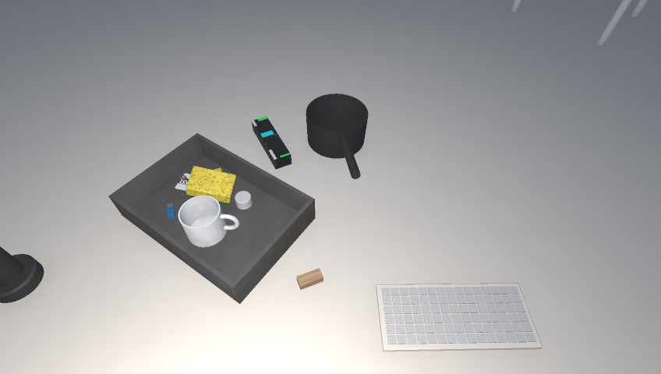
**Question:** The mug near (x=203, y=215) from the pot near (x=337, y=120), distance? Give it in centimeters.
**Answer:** 48.9

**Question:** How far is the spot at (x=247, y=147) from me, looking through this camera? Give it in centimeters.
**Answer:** 102.9

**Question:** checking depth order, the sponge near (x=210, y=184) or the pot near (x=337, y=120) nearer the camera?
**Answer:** sponge

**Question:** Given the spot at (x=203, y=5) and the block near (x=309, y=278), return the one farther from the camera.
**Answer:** spot at (x=203, y=5)

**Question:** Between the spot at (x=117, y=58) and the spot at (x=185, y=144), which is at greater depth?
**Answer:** spot at (x=117, y=58)

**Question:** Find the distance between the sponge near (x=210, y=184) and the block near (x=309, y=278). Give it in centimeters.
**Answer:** 31.8

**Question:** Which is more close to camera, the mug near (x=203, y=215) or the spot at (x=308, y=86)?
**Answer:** mug near (x=203, y=215)

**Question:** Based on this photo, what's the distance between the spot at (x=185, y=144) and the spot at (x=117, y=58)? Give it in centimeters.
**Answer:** 65.3

